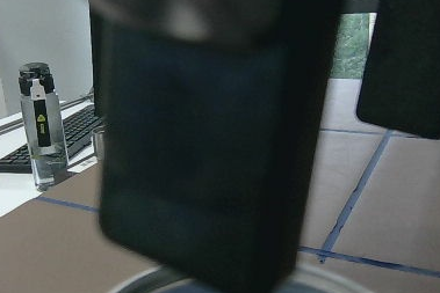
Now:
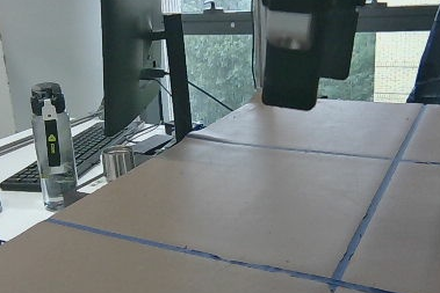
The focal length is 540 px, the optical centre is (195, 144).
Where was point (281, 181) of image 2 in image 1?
hidden
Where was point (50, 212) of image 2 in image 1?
[40, 192]
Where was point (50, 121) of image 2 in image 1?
[39, 101]
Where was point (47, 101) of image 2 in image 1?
[35, 81]
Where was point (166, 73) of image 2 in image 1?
hidden
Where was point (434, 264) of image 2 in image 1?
[424, 234]
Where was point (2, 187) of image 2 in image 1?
out of view
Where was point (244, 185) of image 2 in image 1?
hidden
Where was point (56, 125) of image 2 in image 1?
[45, 105]
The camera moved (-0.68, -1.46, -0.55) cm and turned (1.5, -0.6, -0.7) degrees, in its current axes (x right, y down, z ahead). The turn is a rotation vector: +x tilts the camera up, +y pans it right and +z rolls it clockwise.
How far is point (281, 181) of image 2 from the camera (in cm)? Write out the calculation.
In image 1: hidden, so can't triangulate
Depth by eye ≈ 83.3 cm
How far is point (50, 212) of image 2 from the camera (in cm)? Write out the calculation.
In image 1: (40, 192)
Lens distortion: small
Without the rotation = (40, 192) rotated by (-1.5, 0.6, 0.7) degrees = (45, 204)
Shift in y = 204 - 212 = -8 px, too small to triangulate
Depth by eye ≈ 102.7 cm
